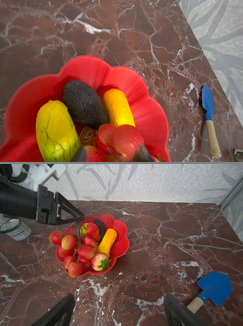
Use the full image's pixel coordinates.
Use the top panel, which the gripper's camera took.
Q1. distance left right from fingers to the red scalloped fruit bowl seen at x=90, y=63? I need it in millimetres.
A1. Approximately 34 millimetres left.

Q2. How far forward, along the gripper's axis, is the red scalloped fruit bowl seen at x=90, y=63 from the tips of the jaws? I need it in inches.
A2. 5.0 inches forward.

